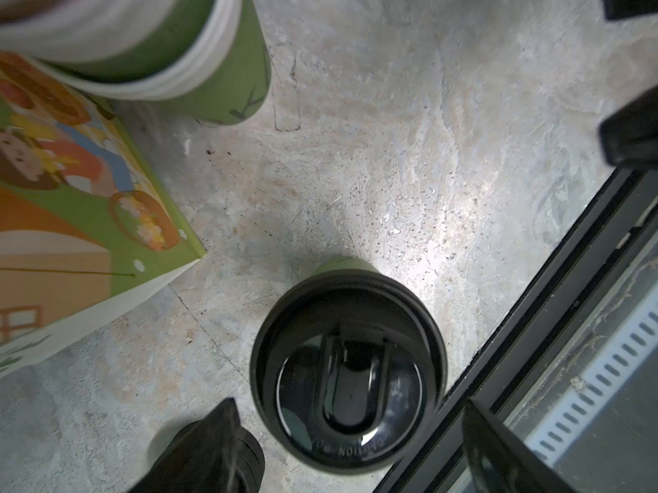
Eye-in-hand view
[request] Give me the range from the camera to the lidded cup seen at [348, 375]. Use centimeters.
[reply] 10.1 centimeters
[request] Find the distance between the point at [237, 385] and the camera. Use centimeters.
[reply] 25.1 centimeters
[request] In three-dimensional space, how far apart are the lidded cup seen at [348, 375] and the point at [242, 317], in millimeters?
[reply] 161 millimeters
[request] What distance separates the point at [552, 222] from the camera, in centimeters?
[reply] 21.1 centimeters
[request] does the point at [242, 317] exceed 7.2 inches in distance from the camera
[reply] Yes
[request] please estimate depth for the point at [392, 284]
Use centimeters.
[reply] 11.2 centimeters
